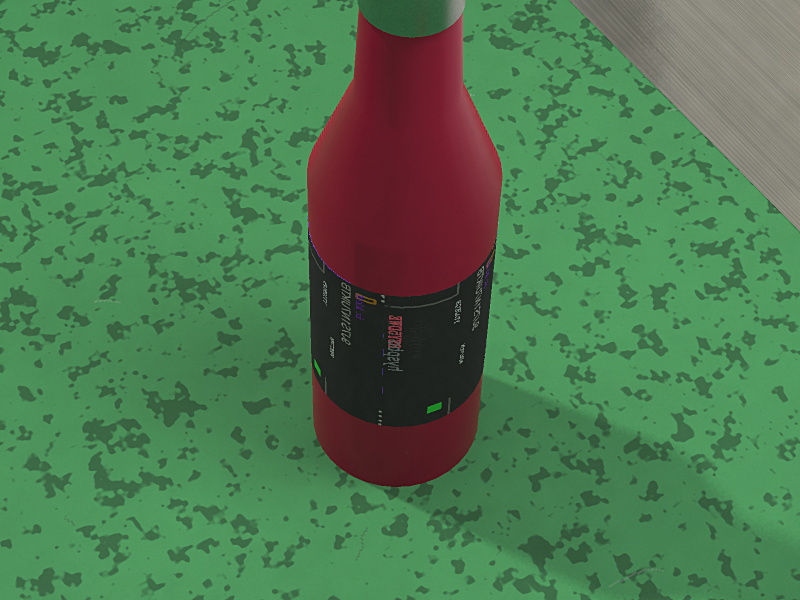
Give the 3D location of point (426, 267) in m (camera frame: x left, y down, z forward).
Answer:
(-0.008, -0.010, 0.598)

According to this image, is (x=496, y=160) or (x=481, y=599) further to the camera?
(x=481, y=599)

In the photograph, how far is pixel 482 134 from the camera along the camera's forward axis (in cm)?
59.1

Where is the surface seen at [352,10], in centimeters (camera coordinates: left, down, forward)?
(2.0, -12.2, 83.7)

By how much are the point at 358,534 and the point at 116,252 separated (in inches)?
6.05

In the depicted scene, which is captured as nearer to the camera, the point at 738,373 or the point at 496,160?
the point at 496,160

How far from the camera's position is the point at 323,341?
65.3 centimetres

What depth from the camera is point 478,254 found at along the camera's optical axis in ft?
2.00

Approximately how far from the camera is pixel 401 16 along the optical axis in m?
0.53

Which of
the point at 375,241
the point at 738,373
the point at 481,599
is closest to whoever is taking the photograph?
the point at 375,241

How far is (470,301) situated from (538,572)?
0.368ft

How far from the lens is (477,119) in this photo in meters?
0.59

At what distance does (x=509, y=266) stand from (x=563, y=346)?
0.04 m

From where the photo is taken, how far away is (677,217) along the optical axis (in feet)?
2.55

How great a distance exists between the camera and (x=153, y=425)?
715 mm

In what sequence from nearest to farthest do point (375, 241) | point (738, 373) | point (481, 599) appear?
point (375, 241)
point (481, 599)
point (738, 373)

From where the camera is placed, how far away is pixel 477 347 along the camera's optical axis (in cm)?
65.7

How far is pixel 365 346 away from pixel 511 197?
0.17 m

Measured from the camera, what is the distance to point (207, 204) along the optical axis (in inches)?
30.51

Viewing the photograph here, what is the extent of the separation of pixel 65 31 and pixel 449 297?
0.28 meters

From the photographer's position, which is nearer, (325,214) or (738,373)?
(325,214)

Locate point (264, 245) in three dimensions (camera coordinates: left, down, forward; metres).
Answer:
(0.052, -0.021, 0.764)

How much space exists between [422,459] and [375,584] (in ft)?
0.15
